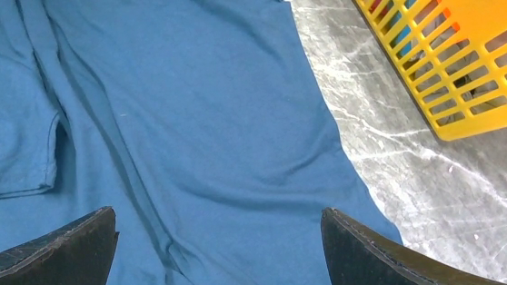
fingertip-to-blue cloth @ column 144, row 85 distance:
26 cm
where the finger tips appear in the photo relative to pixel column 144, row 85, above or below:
below
